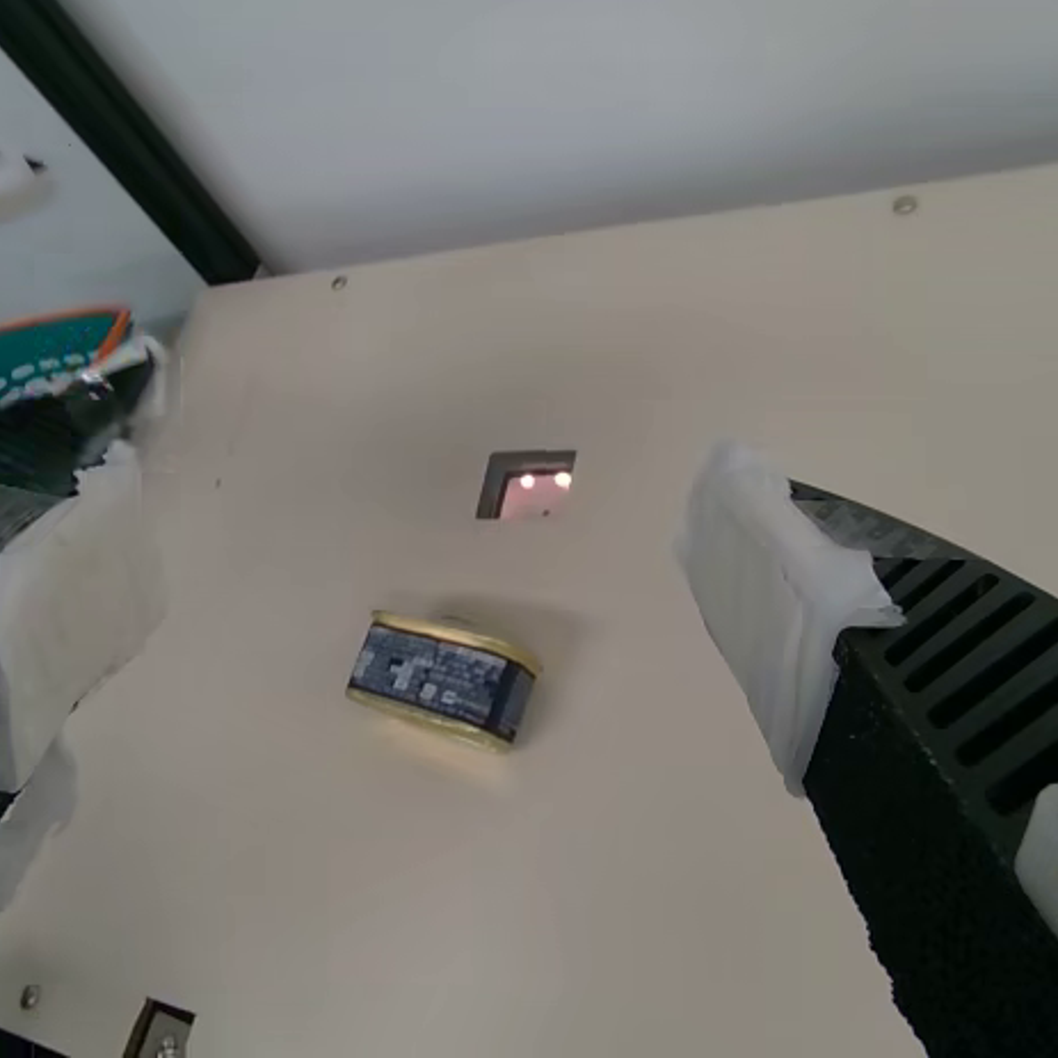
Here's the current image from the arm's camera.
Estimate the distance that separates the can at pixel (x=451, y=679) and the teal basket at pixel (x=12, y=362).
65.0 cm
Set the gripper width for the can: how wide is it?
5.6 cm
Work out how long the can is.
9.6 cm
